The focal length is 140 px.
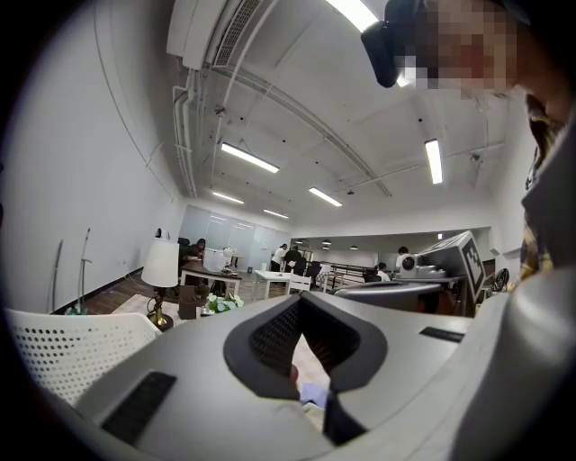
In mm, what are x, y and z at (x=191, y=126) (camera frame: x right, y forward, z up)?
(-2242, 2019, 2102)

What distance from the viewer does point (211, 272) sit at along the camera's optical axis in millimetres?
1565

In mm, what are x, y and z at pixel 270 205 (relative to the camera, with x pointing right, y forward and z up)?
(-1288, 6199, 970)

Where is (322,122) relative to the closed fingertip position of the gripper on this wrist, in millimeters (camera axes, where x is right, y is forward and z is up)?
(397, 1811, 1798)

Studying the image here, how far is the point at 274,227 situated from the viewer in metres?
6.163

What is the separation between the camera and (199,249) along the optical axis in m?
2.378

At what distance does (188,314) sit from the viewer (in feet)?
1.605

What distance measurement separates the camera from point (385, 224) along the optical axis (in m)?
3.711

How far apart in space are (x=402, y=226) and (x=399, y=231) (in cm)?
18.6

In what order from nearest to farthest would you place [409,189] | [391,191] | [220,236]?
[409,189]
[391,191]
[220,236]

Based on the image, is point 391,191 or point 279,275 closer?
point 279,275

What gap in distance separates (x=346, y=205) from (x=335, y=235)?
3.899ft

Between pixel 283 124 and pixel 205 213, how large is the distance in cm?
457.8

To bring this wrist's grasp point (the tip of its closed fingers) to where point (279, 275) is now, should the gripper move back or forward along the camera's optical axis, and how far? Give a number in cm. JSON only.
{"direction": "forward", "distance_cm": 232.9}

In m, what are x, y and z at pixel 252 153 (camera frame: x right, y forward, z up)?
(-1.212, 3.248, 1.938)

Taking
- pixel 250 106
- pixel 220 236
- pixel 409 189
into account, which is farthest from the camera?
pixel 220 236

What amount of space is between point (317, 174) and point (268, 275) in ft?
9.940

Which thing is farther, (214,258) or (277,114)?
(277,114)

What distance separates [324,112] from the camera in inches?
70.16

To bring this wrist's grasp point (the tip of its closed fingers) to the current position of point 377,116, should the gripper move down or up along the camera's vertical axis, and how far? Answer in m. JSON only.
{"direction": "up", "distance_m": 1.794}

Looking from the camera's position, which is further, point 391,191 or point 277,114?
point 391,191

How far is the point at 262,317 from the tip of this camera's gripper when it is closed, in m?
0.051

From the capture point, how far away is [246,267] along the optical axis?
5.358m

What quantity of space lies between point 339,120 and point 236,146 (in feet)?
8.395

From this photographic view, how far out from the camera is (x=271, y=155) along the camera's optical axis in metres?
3.261

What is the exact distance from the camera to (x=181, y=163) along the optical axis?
7.916ft

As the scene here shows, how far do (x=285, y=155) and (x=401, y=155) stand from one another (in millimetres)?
2653
